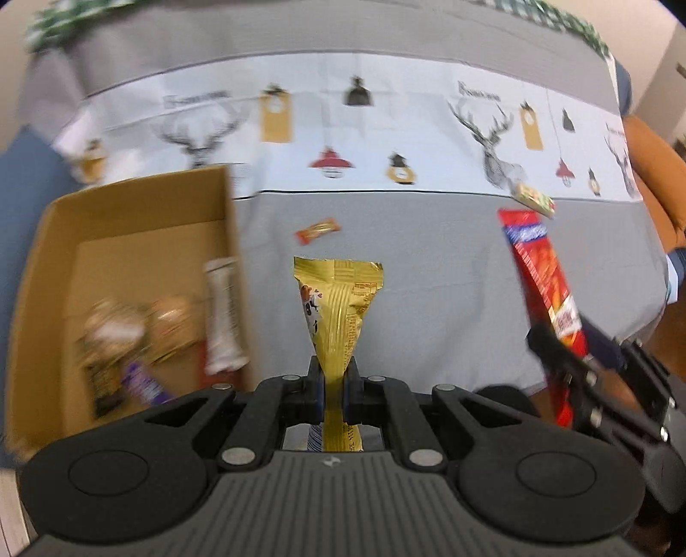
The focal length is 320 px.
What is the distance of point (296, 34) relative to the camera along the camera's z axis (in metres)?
0.46

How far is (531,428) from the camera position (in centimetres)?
6.3

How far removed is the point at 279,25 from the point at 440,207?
466 millimetres

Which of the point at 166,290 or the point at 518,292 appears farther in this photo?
the point at 518,292

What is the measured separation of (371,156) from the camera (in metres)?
0.58

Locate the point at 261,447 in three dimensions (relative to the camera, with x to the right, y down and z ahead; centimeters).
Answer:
(-1.6, 3.5, 6.2)

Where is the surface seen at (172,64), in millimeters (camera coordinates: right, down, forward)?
(-302, -416, 432)

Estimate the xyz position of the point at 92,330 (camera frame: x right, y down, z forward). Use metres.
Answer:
(-0.284, 0.053, 0.295)

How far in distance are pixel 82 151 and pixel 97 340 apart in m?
0.37

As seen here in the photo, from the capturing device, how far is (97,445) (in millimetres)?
51

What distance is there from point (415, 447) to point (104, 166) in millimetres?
701

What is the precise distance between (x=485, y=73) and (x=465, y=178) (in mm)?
276

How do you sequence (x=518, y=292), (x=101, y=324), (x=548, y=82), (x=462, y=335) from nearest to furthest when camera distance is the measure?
1. (x=101, y=324)
2. (x=462, y=335)
3. (x=518, y=292)
4. (x=548, y=82)

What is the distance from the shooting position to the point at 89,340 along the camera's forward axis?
296 millimetres

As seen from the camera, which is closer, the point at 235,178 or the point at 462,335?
the point at 462,335

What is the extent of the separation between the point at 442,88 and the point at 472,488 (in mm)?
713

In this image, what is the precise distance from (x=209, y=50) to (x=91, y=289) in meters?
0.47

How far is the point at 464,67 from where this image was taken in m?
0.54

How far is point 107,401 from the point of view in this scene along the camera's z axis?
0.906ft

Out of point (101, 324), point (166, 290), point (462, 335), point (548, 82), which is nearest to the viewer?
point (101, 324)

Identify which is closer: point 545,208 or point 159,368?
point 159,368

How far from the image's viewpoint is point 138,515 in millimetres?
37

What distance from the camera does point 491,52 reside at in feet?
1.73
